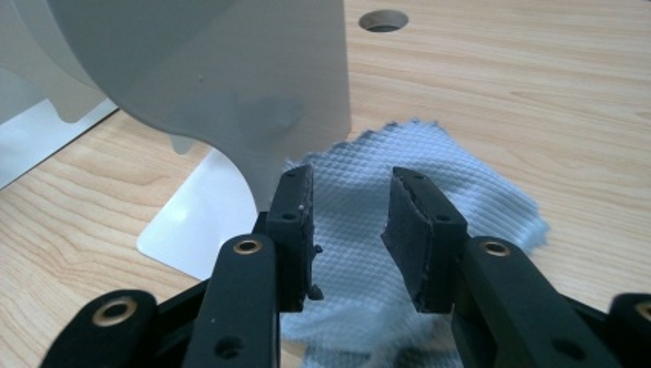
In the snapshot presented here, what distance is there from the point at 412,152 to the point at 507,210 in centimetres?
4.7

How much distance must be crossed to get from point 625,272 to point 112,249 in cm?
27.2

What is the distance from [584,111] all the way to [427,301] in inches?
8.90

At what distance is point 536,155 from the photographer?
0.678 feet

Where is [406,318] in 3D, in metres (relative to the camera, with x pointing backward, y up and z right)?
(-0.141, -0.057, 0.035)

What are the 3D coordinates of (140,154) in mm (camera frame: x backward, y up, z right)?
(-248, 23, -137)

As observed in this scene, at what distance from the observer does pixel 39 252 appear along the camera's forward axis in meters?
0.202

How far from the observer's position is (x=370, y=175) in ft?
0.451

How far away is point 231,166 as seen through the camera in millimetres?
229

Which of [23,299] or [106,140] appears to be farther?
[106,140]

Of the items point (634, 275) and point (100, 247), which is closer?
point (634, 275)

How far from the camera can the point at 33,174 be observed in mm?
248

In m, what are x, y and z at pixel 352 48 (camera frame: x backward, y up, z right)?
(-0.309, 0.127, 0.026)

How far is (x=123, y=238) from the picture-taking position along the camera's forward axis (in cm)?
20.2

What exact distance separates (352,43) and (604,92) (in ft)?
0.662

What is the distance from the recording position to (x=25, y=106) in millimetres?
308

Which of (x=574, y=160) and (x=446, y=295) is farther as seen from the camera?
(x=574, y=160)

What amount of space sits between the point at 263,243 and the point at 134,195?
18.8 centimetres

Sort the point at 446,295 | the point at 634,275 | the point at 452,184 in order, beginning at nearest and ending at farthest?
the point at 446,295, the point at 452,184, the point at 634,275

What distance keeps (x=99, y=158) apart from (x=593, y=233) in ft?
1.060

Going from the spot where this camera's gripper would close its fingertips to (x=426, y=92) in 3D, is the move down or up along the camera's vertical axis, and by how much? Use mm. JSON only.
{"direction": "up", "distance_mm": 80}

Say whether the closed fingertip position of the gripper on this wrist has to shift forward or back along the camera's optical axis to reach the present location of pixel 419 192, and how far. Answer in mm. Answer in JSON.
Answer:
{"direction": "back", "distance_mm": 21}

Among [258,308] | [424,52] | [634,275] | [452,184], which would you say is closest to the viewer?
[258,308]

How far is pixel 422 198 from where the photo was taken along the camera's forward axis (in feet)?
0.286

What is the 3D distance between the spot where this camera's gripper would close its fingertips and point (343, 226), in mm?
34

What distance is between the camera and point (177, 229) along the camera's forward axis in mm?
201

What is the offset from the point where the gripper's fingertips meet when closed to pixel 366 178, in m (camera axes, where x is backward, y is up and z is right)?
(-0.025, 0.011, 0.008)
